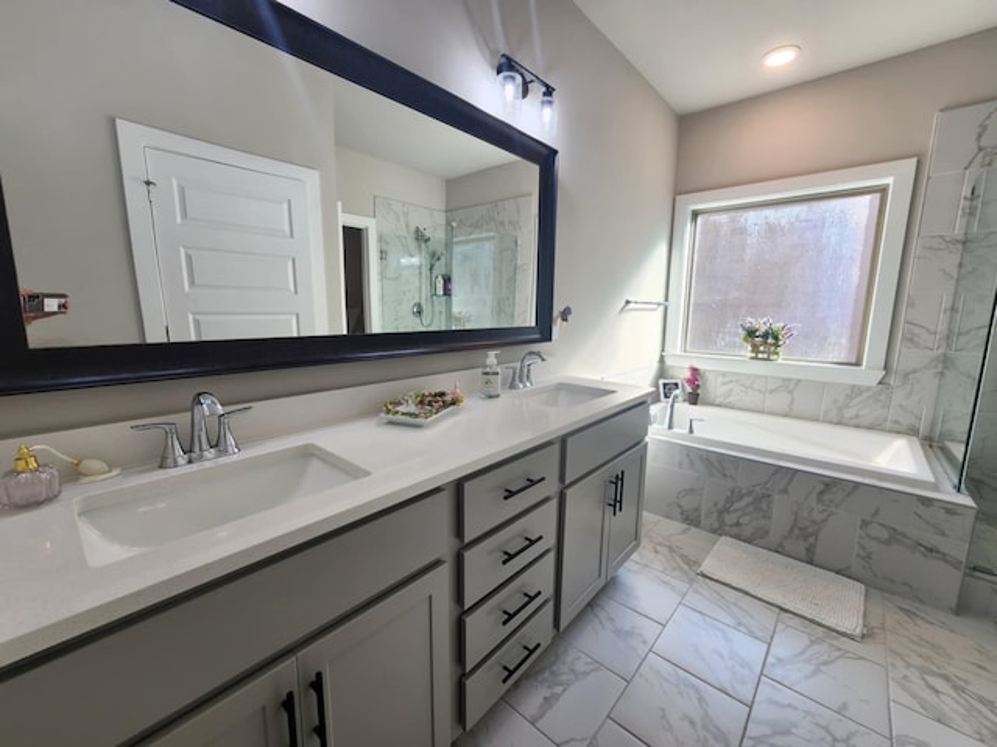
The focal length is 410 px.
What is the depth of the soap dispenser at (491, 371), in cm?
160.3
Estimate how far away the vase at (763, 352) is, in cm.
276.9
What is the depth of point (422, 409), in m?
1.31
